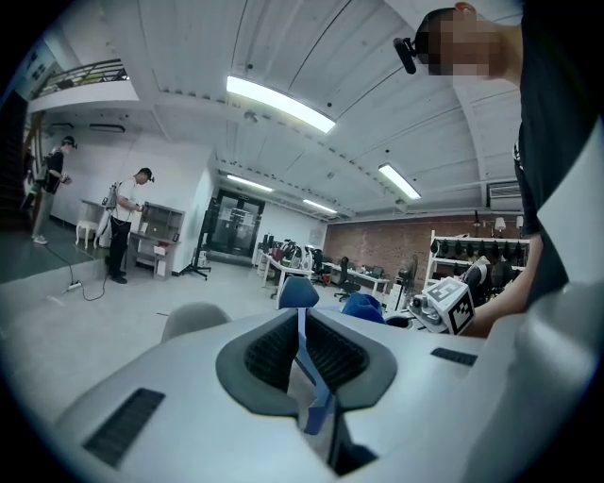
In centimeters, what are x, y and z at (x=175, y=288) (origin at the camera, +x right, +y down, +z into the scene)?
(-216.1, 85.1, 190.6)

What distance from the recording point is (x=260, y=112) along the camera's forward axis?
170.8cm

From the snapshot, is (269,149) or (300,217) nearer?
(269,149)

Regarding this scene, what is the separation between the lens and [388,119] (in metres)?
1.37

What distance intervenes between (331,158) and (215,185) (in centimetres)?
371.8

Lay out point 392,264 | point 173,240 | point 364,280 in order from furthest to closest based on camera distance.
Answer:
point 364,280 > point 392,264 > point 173,240

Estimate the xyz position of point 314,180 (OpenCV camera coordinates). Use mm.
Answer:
(358, -1566, 3681)

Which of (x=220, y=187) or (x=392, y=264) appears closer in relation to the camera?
(x=392, y=264)

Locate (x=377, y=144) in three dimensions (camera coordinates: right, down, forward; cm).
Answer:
(122.8, -151.1, 189.4)

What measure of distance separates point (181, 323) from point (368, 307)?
0.69 meters

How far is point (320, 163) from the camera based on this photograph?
9.283ft

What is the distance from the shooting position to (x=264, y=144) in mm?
2511

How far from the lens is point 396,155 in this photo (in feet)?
6.44

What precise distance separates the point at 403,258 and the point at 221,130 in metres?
5.31

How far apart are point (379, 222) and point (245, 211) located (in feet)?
15.17

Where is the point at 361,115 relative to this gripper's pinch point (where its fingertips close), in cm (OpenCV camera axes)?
(79.0, -168.3, 134.8)

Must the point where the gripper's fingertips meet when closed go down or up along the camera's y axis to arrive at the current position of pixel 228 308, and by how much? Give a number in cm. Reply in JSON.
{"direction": "down", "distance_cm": 103.7}

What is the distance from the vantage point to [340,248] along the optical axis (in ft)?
18.35

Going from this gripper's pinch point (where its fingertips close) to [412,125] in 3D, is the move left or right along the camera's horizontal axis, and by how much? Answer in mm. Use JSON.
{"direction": "right", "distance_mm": 1465}

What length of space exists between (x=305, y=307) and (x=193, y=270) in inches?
112.69

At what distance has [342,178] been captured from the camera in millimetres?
3235

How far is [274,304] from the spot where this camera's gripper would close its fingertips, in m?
2.78

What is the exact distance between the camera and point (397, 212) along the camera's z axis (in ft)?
12.90

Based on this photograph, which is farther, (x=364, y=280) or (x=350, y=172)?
(x=364, y=280)

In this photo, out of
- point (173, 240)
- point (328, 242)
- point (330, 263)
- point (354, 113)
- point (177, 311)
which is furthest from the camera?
point (328, 242)

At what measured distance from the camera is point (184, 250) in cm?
261.0

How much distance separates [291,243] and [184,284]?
2.20 meters
